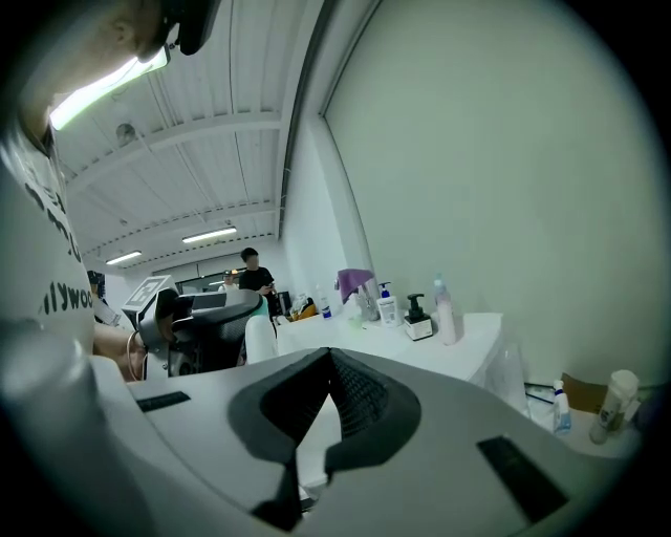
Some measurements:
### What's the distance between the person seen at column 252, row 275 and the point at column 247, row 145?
1.73 metres.

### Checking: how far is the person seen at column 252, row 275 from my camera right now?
1.98 metres.

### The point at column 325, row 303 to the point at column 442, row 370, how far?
0.83 metres.

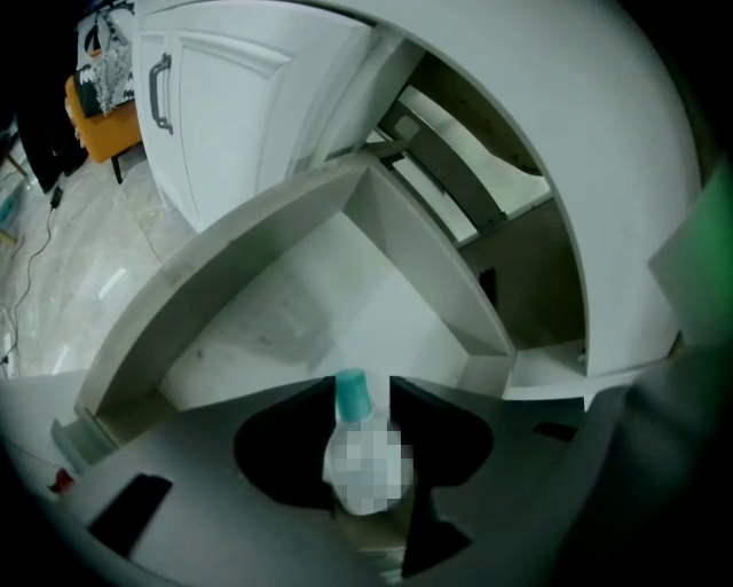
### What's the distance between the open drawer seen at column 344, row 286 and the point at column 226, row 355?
0.10 metres.

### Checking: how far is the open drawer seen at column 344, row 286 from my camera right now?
0.14 metres.

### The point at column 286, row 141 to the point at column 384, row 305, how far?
0.15 metres.

